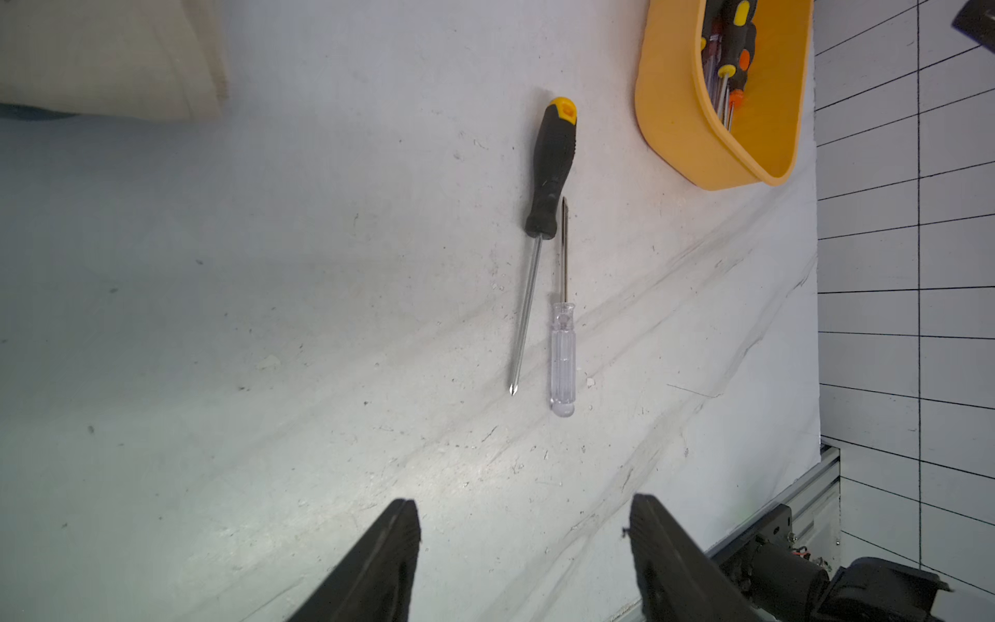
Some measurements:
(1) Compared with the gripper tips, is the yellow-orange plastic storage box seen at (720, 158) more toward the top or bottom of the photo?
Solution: top
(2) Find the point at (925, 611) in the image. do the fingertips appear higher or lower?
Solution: higher
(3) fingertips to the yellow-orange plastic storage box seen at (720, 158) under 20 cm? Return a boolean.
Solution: false
